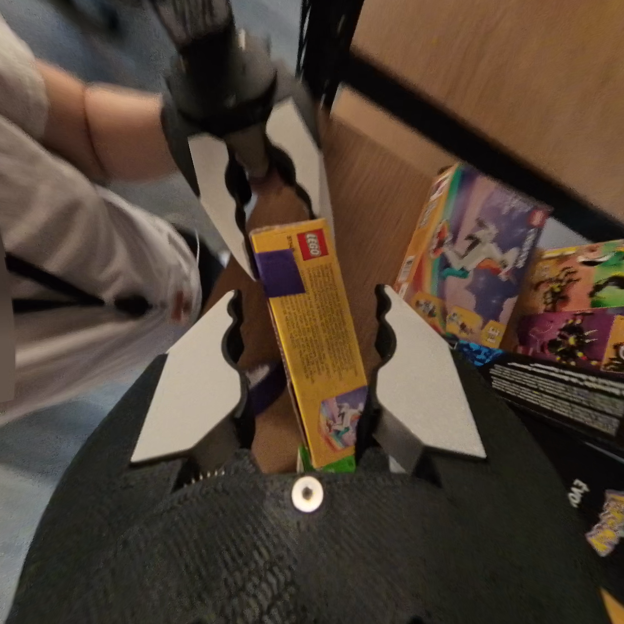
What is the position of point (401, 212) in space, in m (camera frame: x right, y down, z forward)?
(0.119, -0.133, 0.348)

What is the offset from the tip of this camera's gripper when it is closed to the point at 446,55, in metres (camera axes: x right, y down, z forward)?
(0.176, -0.319, 0.187)

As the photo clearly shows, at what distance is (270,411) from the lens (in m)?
0.344

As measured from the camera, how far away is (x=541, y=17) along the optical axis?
353mm

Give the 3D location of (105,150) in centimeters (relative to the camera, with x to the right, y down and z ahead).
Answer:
(-24.3, -19.0, 30.9)

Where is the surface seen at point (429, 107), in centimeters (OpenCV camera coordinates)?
(15.9, -27.8, 35.5)

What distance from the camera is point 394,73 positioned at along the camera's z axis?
1.095 ft

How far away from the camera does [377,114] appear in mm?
376

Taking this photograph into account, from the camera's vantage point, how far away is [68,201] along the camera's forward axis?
0.280 meters

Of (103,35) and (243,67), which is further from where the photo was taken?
(103,35)

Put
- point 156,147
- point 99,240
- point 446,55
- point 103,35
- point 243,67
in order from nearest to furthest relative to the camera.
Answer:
point 243,67, point 156,147, point 99,240, point 446,55, point 103,35

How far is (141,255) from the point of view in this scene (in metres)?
0.386

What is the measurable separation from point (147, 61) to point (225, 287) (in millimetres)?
1754

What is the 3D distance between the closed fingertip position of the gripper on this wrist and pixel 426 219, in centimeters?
25.0

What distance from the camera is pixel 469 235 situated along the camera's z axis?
314 millimetres

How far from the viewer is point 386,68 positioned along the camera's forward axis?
33.1 centimetres

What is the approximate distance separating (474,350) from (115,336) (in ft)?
1.499

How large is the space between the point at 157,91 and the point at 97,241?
156.6 centimetres

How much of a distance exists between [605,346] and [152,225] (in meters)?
0.629

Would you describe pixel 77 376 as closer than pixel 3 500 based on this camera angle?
Yes

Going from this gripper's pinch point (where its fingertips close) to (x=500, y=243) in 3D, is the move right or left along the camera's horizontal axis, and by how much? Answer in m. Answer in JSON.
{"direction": "right", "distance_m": 0.232}

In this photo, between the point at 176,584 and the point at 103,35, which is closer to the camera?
the point at 176,584

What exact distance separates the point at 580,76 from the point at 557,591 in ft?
1.970

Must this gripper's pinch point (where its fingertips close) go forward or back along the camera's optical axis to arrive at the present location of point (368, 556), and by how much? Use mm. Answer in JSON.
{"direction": "back", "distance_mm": 111}

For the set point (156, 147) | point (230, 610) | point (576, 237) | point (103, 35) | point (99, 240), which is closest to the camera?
point (230, 610)

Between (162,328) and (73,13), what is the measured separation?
1.921 m

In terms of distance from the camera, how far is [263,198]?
0.325 m
